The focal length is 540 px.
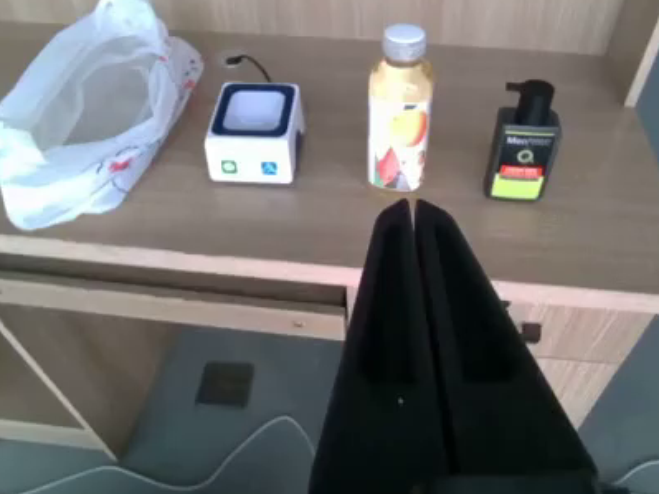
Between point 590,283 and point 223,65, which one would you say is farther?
point 223,65

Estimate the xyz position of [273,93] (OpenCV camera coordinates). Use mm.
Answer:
(-65, -183, 640)

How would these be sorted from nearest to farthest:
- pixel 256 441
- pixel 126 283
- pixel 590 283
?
pixel 590 283
pixel 126 283
pixel 256 441

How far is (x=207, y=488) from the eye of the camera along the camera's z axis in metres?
1.078

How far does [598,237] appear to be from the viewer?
1.854ft

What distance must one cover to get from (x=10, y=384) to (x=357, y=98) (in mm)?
916

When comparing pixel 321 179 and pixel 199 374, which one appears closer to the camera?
pixel 321 179

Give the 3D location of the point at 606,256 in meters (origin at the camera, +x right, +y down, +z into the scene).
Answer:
(0.293, 0.010, 0.546)

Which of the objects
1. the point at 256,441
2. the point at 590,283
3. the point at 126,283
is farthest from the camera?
the point at 256,441

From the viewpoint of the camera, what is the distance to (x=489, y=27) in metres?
0.795

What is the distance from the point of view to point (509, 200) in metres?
0.603

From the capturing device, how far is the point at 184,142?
0.682 metres

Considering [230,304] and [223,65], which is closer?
[230,304]

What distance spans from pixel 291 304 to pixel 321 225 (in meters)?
0.104

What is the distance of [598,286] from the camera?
1.700 ft

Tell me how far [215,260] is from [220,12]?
492 mm

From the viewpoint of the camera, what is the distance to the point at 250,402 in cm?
118.4

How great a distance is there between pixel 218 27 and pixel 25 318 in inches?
21.71

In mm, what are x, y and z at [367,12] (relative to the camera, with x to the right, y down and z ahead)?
(60, -360, 815)

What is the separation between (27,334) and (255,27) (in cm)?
60.6

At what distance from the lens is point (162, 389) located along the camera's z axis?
1211mm

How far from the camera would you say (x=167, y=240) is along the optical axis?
0.572 m

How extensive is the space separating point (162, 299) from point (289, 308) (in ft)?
0.504
